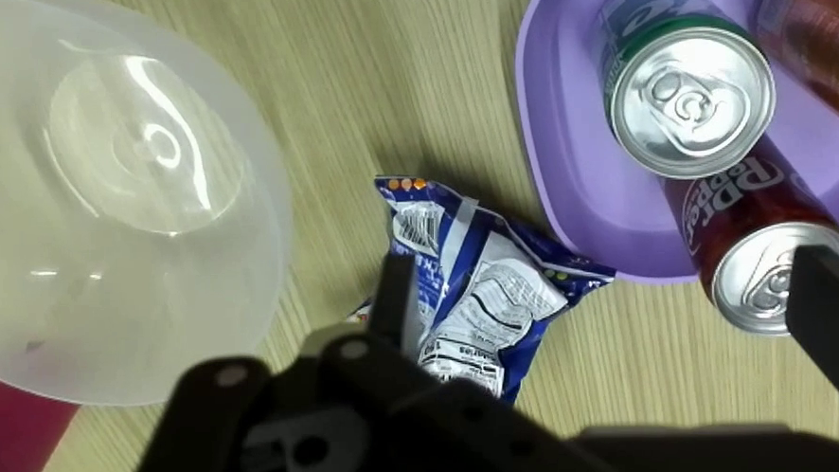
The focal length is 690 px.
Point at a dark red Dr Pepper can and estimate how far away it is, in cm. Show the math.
Pixel: (756, 229)
Edge pixels: (698, 271), (826, 210)
Size in the image = √((826 − 698)² + (271 − 210)²) = 142 px
Real size ≈ 5.3 cm
Distance = focal length × real size / size in the image = 690 × 5.3 / 142 = 25.8 cm
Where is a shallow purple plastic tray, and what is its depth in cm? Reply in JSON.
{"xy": [567, 121], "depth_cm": 35.7}
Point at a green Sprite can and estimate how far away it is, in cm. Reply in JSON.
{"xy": [686, 79], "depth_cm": 24.2}
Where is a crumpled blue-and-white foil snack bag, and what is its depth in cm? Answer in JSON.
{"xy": [488, 293], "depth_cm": 33.4}
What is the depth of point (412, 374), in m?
0.107
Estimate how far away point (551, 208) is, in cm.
35.4
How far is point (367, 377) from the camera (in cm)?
10.8
